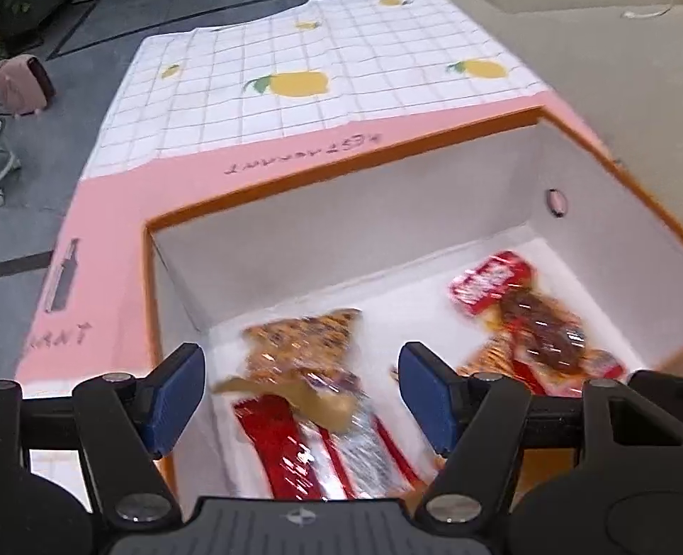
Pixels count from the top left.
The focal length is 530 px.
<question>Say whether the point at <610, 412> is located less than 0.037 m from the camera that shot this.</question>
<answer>No</answer>
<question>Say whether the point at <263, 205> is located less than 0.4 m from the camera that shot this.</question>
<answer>Yes</answer>
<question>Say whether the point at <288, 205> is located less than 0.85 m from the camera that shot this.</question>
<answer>Yes</answer>
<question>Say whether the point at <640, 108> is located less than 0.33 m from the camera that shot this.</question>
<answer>No</answer>
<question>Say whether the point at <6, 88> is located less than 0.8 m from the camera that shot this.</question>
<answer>No</answer>
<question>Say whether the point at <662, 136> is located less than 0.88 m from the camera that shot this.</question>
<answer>Yes</answer>
